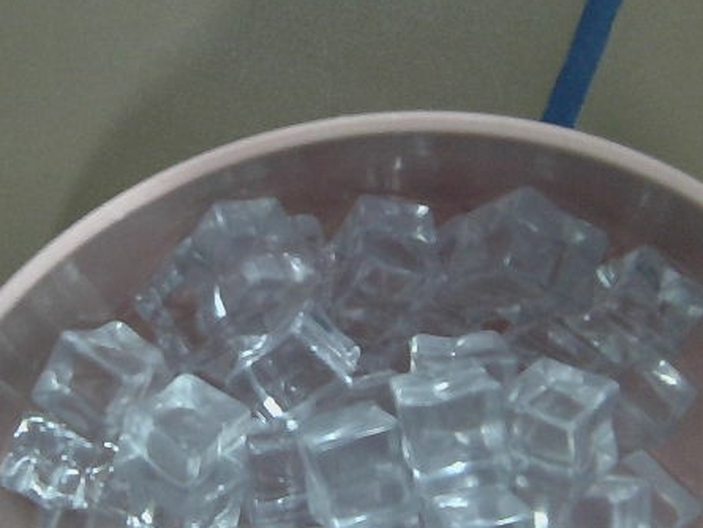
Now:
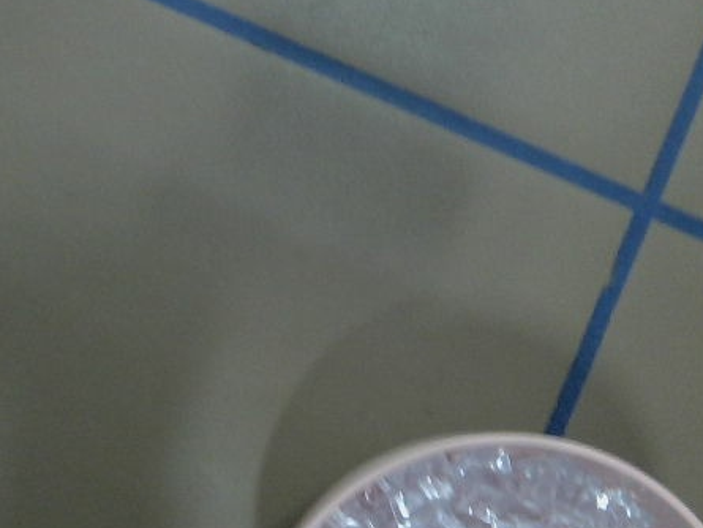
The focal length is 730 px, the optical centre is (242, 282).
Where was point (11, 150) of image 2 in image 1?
out of view
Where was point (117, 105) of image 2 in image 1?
out of view
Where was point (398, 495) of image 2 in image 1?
[218, 294]
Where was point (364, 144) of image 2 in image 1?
out of view
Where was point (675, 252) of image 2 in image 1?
out of view
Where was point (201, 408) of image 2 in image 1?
out of view
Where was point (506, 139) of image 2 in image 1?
out of view
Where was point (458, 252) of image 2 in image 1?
out of view
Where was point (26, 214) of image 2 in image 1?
out of view
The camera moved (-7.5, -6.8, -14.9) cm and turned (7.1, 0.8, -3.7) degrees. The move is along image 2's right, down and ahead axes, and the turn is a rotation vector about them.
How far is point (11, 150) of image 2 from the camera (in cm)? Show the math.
Same point in image 1: out of view, so can't triangulate
Estimated depth ≈ 36.6 cm
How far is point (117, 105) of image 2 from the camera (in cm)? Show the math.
Same point in image 1: out of view, so can't triangulate
Estimated depth ≈ 36.7 cm
